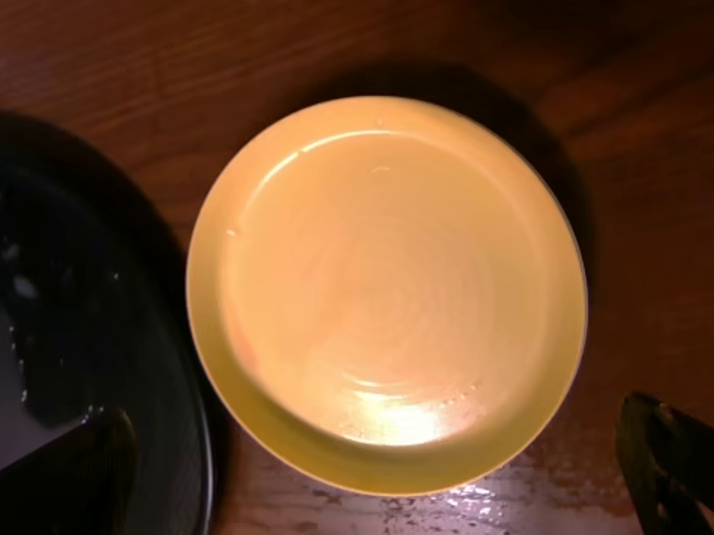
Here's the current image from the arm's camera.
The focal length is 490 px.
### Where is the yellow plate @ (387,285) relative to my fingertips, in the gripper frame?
0.012 m to the right, 0.038 m down, 0.140 m forward

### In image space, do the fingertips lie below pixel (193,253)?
yes

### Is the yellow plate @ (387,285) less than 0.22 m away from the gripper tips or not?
yes

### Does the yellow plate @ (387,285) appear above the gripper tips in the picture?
yes

